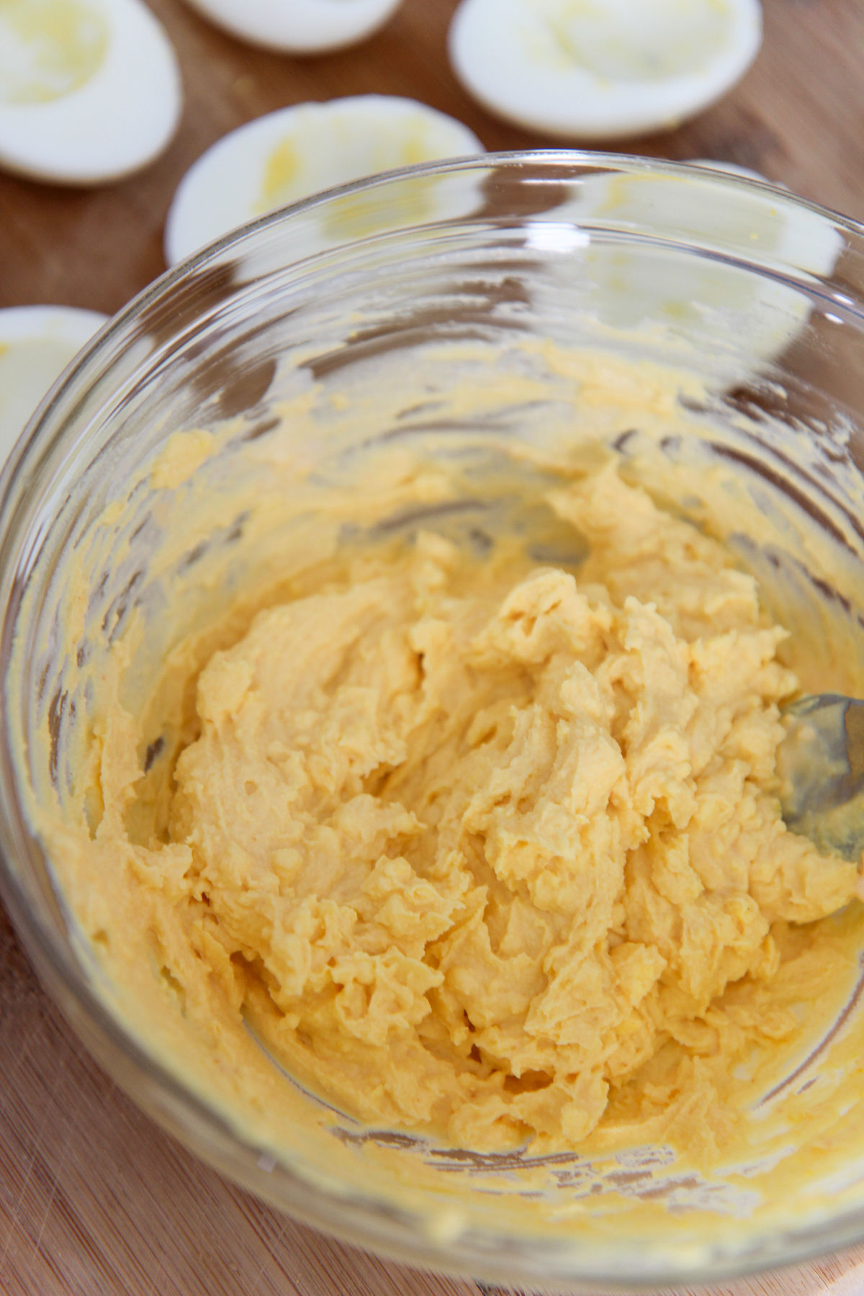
Give me the depth of the hard boiled egg white half at [315, 168]. Measure in inches. Return JSON.

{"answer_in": 9.8}

How long does the hard boiled egg white half at [315, 168] measure from end to end, in inches? Return JSON.

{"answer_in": 2.0}

